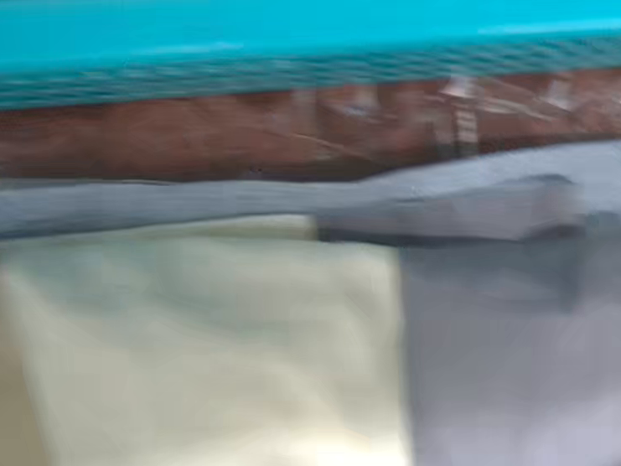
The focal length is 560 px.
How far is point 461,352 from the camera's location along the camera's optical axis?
0.19 m

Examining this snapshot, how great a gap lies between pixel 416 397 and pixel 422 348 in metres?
0.02

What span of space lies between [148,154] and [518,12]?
0.501 feet

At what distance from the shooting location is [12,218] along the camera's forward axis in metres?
0.24

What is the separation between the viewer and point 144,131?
24.2 centimetres

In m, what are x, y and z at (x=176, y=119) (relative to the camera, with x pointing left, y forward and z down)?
(0.044, 0.241, -0.038)

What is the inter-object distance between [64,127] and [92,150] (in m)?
0.01

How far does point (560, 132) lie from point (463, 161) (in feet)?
0.15

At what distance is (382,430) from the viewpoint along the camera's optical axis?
0.18 metres

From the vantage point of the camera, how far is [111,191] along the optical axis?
0.765 ft

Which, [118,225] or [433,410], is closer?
[433,410]

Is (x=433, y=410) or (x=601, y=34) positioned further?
(x=433, y=410)

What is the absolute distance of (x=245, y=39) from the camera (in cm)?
13.5

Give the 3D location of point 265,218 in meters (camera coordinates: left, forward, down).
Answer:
(0.013, 0.219, -0.004)

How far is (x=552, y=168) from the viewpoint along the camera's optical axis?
8.02 inches

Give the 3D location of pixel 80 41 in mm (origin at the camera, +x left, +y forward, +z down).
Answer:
(42, 139, -35)

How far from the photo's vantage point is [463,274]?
20.0 centimetres

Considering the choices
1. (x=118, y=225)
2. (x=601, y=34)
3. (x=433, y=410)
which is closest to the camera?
(x=601, y=34)

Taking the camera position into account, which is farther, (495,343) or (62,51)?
(495,343)

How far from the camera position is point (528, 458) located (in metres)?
0.18

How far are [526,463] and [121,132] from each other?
185 millimetres

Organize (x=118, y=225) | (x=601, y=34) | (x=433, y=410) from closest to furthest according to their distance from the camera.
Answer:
(x=601, y=34)
(x=433, y=410)
(x=118, y=225)

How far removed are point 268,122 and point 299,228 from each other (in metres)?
0.04
